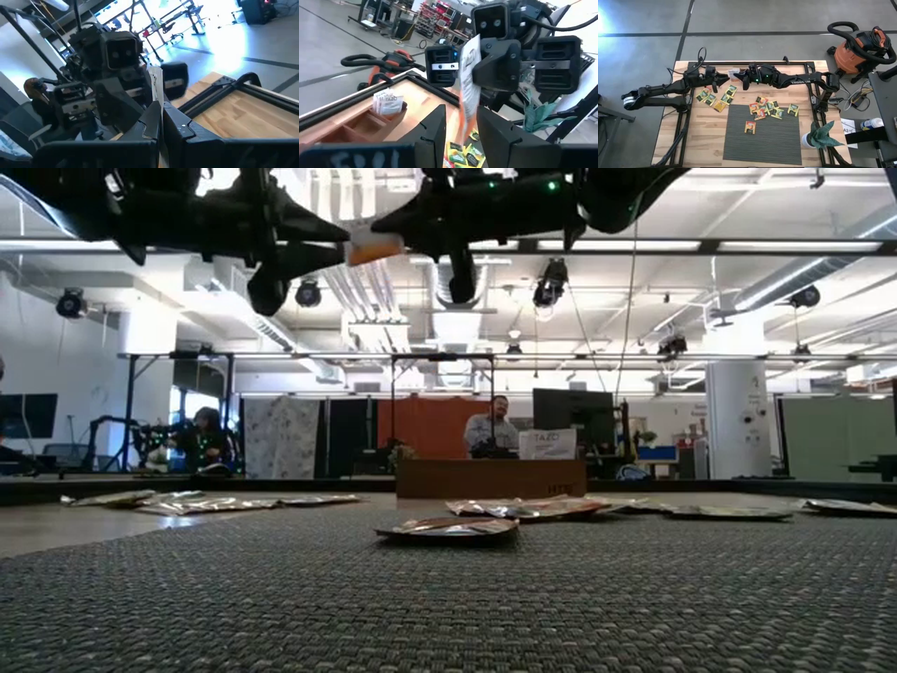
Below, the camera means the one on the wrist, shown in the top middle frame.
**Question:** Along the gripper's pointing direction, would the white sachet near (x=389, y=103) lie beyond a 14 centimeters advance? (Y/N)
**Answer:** Y

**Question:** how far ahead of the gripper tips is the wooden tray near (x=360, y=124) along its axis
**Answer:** 23.0 centimeters

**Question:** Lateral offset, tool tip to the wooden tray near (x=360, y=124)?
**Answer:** Left 24.0 centimeters

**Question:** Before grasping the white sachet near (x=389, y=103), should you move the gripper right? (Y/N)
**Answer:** N

